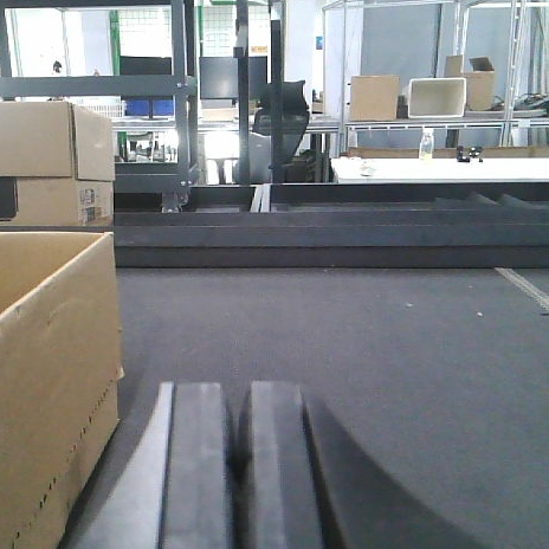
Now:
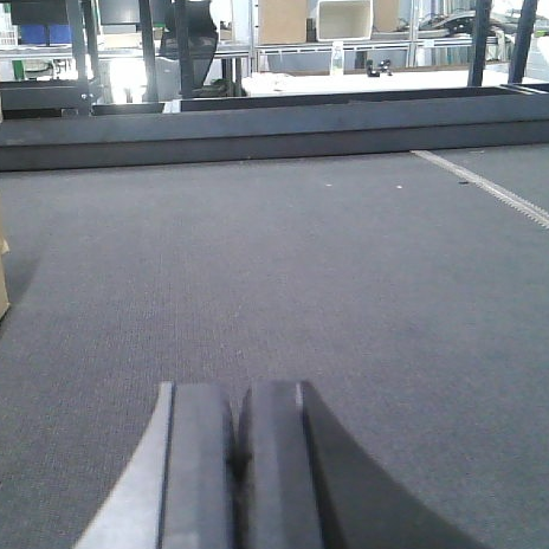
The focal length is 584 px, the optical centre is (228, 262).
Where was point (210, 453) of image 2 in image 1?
moved
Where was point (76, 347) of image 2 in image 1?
hidden
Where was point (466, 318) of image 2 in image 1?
[534, 483]
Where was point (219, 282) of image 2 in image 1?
hidden
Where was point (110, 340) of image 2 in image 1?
hidden
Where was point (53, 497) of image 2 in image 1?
out of view
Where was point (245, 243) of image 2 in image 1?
[326, 368]
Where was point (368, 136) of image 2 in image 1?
[451, 252]
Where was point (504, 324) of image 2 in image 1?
out of view
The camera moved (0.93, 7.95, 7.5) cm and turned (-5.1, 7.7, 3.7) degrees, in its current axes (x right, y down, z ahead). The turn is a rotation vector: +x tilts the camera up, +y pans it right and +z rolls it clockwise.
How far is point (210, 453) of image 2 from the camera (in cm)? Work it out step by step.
Same point in image 1: it moved, so can't triangulate
Depth by eye: about 8.8 cm
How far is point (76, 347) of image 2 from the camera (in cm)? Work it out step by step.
Same point in image 1: hidden, so can't triangulate
Depth by eye: about 44.0 cm
